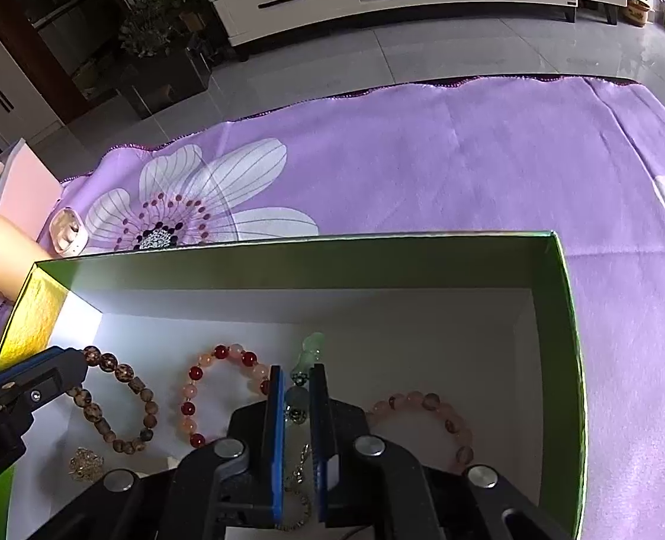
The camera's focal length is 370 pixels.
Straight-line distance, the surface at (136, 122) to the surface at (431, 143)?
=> Best guess: 66.2 in.
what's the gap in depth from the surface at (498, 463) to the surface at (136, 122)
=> I'd say 52.2 in.
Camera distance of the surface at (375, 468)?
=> It's about 2.7 in away.
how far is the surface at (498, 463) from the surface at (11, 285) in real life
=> My estimate is 15.6 in.
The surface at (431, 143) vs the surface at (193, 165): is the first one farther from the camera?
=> Nope.
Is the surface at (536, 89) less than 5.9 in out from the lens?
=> Nope.
